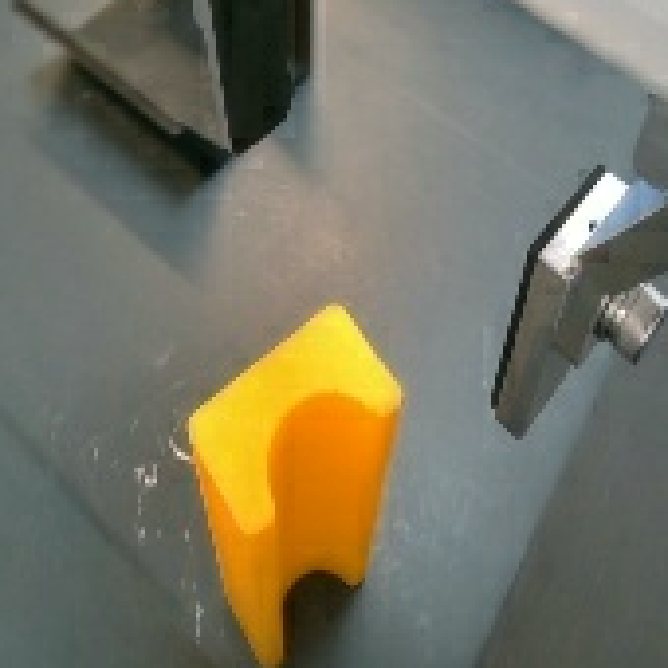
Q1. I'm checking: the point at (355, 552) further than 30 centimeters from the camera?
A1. No.

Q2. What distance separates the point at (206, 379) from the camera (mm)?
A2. Approximately 272 millimeters.

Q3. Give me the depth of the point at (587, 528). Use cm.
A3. Approximately 22.2 centimeters.

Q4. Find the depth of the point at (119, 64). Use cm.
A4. Approximately 35.2 centimeters.

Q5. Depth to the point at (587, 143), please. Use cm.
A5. Approximately 35.1 centimeters.

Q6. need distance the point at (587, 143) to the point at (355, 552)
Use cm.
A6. Approximately 24.0 centimeters.

